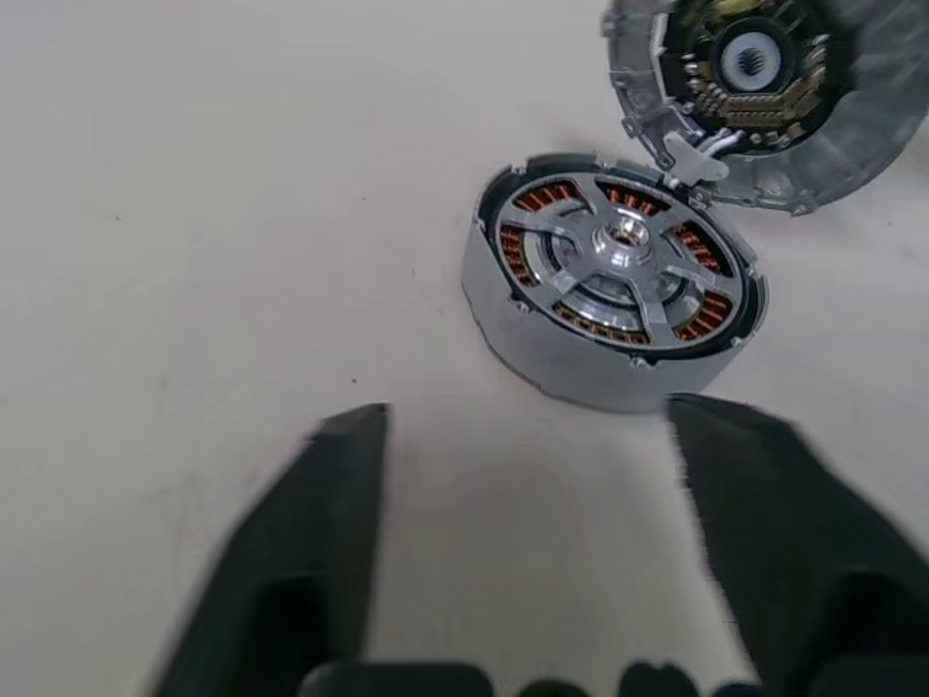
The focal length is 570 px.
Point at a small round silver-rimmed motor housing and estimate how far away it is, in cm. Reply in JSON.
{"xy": [501, 312], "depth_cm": 15.7}
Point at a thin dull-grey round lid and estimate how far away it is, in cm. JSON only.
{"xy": [756, 67], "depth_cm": 16.2}
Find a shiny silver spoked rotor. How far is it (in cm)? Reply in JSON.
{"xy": [629, 234], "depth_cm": 16.9}
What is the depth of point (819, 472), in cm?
7.7
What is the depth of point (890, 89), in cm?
14.9
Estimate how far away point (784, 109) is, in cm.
16.4
